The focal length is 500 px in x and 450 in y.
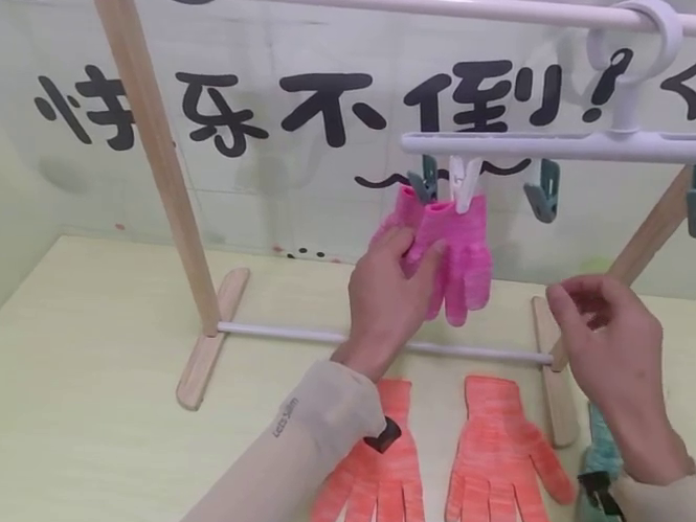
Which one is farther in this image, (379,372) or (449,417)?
(449,417)

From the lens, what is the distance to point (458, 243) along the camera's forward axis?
1.570 ft

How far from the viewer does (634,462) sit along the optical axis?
356 millimetres

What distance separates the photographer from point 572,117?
0.505m

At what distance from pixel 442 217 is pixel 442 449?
11.13 inches

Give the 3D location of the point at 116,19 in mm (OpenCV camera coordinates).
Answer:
(-148, -171, 320)

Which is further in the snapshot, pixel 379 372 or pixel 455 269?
pixel 455 269

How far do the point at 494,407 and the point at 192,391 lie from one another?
1.133ft

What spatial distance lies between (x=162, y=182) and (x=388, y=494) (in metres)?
0.392

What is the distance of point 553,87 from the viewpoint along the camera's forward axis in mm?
481

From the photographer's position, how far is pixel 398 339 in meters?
0.425

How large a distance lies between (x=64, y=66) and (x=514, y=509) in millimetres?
670

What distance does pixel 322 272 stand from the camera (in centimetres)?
73.4

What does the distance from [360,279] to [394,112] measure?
0.204 metres

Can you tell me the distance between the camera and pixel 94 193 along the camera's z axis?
2.291 feet

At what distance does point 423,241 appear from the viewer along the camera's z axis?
47.8 cm

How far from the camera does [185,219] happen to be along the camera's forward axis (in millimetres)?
482

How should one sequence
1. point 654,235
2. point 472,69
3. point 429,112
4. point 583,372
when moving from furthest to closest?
1. point 429,112
2. point 472,69
3. point 654,235
4. point 583,372

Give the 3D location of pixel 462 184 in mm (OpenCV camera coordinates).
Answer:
(102, -76, 438)

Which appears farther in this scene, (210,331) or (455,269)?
(210,331)

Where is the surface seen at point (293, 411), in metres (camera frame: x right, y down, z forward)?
(-0.042, 0.128, 0.394)

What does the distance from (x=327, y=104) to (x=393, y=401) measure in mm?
372

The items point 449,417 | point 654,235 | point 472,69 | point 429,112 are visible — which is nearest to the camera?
point 654,235
